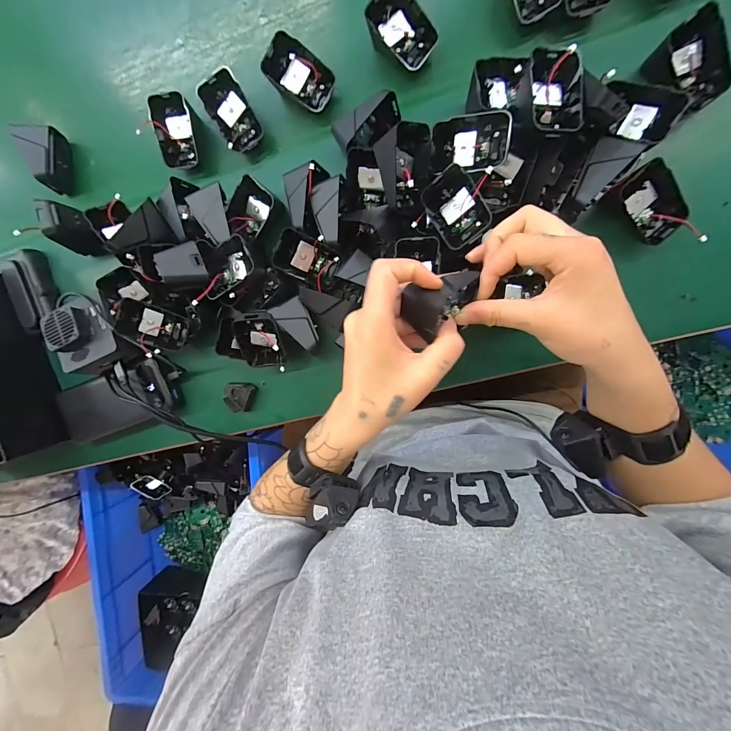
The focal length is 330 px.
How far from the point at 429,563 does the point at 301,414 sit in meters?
0.25

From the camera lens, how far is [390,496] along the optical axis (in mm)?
271

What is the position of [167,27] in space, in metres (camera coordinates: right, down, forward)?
(-0.315, -0.538, 0.519)

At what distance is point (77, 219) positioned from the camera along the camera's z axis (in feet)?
1.21

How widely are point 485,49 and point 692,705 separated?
1.660 feet

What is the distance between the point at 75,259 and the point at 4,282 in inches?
3.00

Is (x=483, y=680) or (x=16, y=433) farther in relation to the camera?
(x=16, y=433)

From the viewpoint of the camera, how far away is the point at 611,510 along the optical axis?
8.72 inches

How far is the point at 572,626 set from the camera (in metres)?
0.17

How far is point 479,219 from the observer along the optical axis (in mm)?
290

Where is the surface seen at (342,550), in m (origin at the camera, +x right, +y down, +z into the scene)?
(-0.017, 0.134, 0.236)

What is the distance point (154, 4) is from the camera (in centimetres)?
49.3

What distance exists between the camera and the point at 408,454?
0.39 metres

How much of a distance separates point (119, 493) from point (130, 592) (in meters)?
0.23

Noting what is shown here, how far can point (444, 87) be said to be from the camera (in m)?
0.35

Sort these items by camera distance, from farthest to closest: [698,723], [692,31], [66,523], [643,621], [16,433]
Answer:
[66,523], [16,433], [692,31], [643,621], [698,723]

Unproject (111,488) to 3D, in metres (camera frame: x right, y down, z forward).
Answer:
(-0.561, 0.273, 0.722)

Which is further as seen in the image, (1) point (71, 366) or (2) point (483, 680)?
(1) point (71, 366)

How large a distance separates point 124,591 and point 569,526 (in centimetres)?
95.0

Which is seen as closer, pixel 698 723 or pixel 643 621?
pixel 698 723

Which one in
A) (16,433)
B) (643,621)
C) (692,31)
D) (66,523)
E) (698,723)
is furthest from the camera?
(66,523)

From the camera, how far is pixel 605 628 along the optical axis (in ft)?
0.52

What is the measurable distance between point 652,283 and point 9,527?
1.13m
